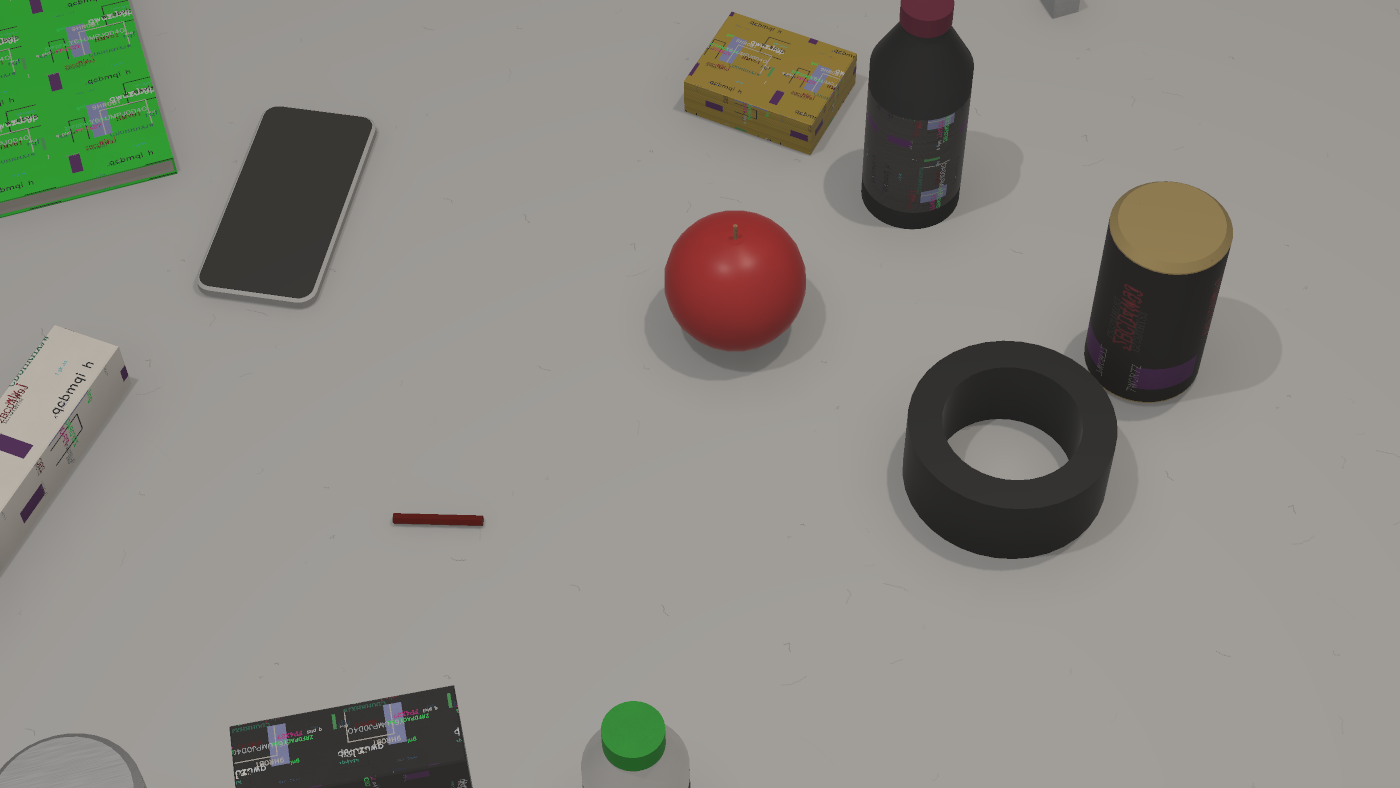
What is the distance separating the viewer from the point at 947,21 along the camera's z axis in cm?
131.8

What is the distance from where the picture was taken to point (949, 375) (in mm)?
1301

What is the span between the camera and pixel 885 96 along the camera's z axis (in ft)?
4.432

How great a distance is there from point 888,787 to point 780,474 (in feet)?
0.661

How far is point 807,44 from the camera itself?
1485 mm

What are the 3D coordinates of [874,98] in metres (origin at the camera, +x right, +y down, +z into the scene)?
(0.101, -0.170, 1.363)

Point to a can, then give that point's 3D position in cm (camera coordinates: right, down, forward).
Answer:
(1157, 290), at (24.5, -5.5, 126.5)

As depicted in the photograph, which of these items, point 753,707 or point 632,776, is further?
point 753,707

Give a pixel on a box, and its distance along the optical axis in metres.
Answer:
(770,82), 1.465 metres

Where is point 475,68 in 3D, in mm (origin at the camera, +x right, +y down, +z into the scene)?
(-144, -208, 1514)

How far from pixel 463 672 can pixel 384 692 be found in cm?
4.2

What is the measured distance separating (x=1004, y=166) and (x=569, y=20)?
11.91 inches

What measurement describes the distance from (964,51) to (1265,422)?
0.271 meters

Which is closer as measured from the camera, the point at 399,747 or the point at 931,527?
the point at 399,747

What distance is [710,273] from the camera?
131.9 centimetres

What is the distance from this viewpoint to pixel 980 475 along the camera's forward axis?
1.260 metres

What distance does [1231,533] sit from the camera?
129.4 centimetres

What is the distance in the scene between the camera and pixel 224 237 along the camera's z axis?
1.419 m

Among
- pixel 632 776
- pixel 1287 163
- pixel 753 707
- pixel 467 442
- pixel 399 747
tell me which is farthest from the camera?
pixel 1287 163
